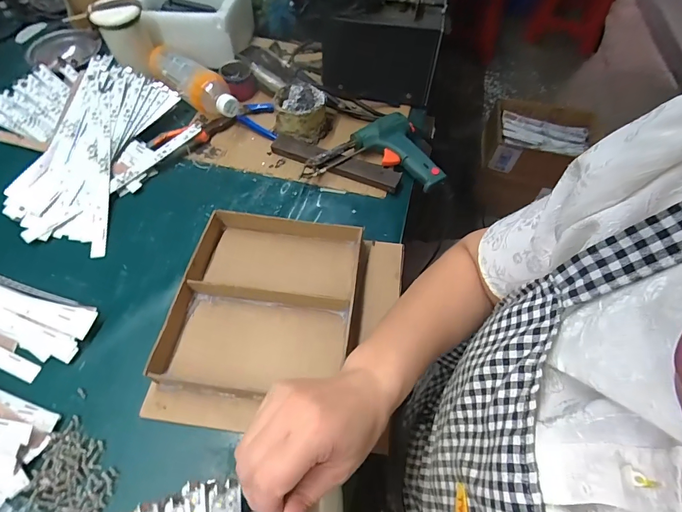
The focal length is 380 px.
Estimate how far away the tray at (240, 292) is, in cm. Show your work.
Edges: (168, 311), (349, 340)
Actual span ≈ 22.3 cm
Span in pixels = √((349 − 168)² + (340 − 311)²) = 183 px
Depth = focal length × actual span / span in pixels = 380 × 22.3 / 183 = 46.3 cm
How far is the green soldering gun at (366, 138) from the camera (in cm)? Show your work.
Edges: (306, 161), (445, 177)
Actual span ≈ 21.5 cm
Span in pixels = √((445 − 306)² + (177 − 161)²) = 140 px
Depth = focal length × actual span / span in pixels = 380 × 21.5 / 140 = 58.4 cm
